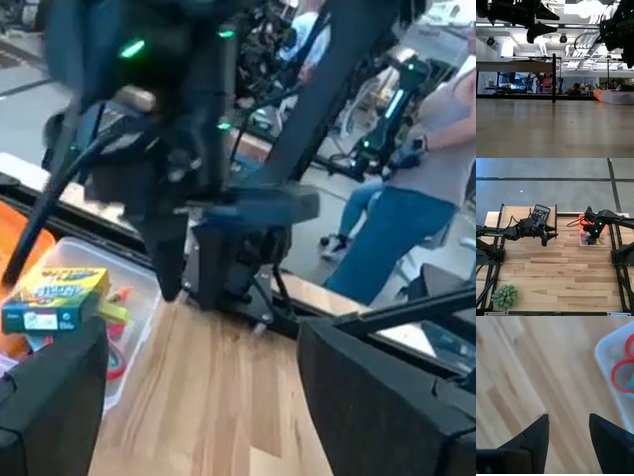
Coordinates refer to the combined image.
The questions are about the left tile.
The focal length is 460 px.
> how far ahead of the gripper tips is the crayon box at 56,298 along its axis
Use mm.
289 millimetres
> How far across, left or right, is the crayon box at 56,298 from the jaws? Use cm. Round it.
left 12 centimetres
